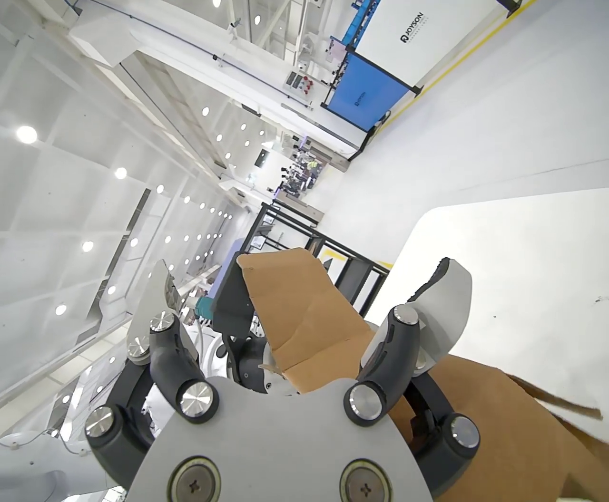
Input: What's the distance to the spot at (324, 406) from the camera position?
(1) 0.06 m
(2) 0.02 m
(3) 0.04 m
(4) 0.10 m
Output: (1) 0.06 m
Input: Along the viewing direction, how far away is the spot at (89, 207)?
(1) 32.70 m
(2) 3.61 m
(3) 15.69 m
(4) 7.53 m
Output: (2) 3.61 m
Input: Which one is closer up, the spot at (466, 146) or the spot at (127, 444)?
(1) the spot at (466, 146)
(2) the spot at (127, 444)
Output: (2) the spot at (127, 444)
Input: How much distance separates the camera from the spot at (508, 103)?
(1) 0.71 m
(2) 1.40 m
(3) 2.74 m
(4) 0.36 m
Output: (2) 1.40 m
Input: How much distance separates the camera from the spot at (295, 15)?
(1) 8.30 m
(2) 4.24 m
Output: (2) 4.24 m
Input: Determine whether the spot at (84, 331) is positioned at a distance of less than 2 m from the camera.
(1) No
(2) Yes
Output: (1) No
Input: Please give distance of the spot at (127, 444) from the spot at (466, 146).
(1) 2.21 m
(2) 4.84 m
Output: (1) 2.21 m
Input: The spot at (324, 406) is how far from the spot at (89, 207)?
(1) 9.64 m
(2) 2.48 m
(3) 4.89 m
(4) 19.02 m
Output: (3) 4.89 m
